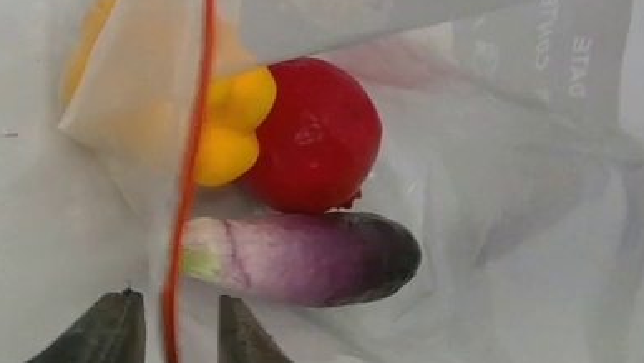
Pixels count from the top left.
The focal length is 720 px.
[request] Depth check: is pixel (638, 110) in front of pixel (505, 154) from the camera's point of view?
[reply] no
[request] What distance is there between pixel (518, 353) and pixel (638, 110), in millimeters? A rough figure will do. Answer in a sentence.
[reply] The actual distance between pixel (518, 353) and pixel (638, 110) is close to 220 mm.
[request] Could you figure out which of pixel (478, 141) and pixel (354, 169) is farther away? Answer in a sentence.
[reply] In this photo, of pixel (478, 141) and pixel (354, 169), the more distant one is pixel (478, 141).
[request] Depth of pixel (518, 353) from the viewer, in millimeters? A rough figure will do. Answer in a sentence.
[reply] Seen from the camera, pixel (518, 353) lies at a depth of 454 mm.
